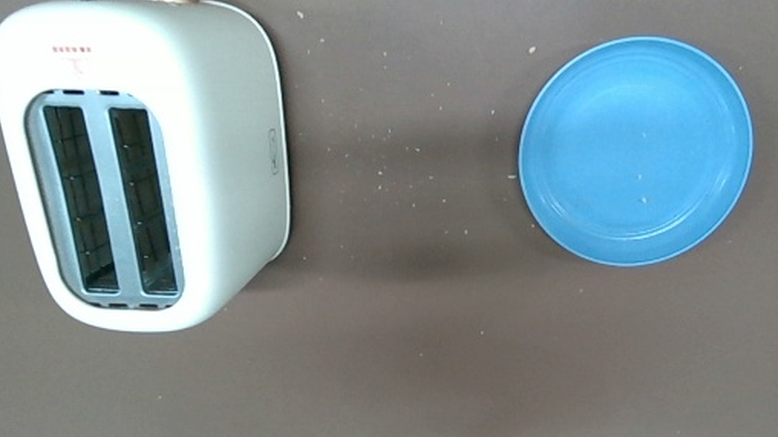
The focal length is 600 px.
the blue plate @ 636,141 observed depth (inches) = 20
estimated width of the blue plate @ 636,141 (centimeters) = 20
